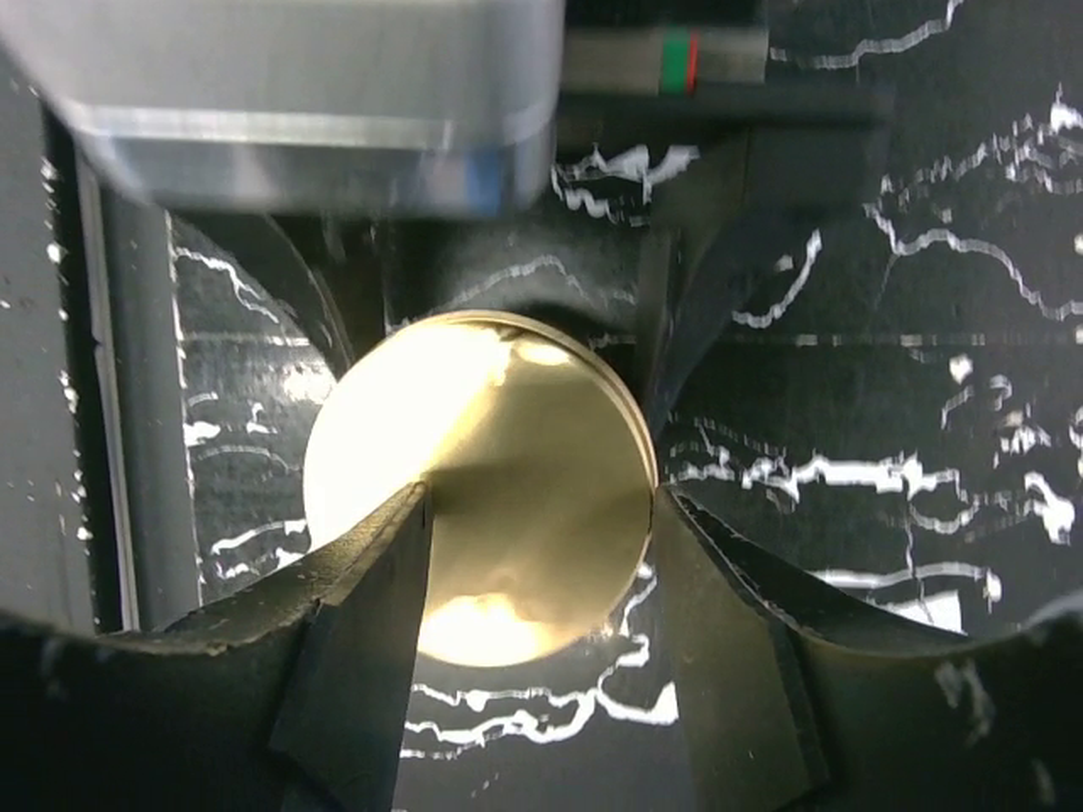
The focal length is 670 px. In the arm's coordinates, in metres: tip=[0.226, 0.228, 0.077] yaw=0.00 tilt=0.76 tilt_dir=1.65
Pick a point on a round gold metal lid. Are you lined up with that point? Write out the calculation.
Round gold metal lid: at (479, 405)
Spot straight below the gripper: (541, 496)
Offset right in the picture ≈ -0.014 m
Offset up in the picture ≈ 0.021 m
Picture right, in the arm's axes = (cos(yaw), sin(yaw)) = (cos(0.00), sin(0.00)) = (1.000, 0.000)
Picture up, in the arm's axes = (-sin(yaw), cos(yaw)) = (0.000, 1.000)
Move = offset right × picture right + offset up × picture up = -0.014 × (1.000, 0.000) + 0.021 × (0.000, 1.000) = (-0.014, 0.021) m
Goal = tip + move = (0.226, 0.228) + (-0.014, 0.021) = (0.212, 0.249) m
Length of the move = √((-0.014)² + 0.021²) = 0.025 m
Lined up (within 0.02 m)? 0.025 ≥ 0.02, so no
